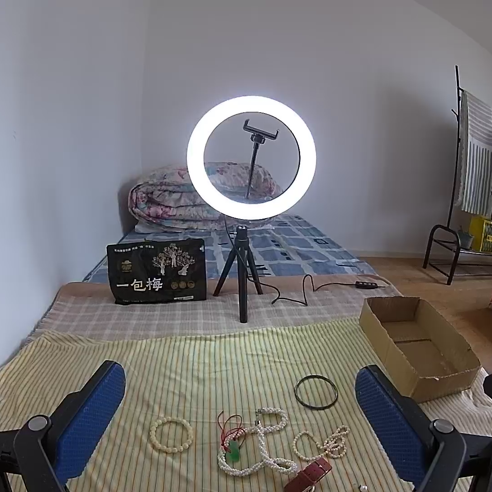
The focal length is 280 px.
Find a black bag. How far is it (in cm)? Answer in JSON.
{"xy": [145, 270], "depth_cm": 62.9}
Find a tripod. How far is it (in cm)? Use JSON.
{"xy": [240, 252], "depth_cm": 60.8}
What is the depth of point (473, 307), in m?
1.31
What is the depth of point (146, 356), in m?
0.47
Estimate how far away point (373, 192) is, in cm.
181.7
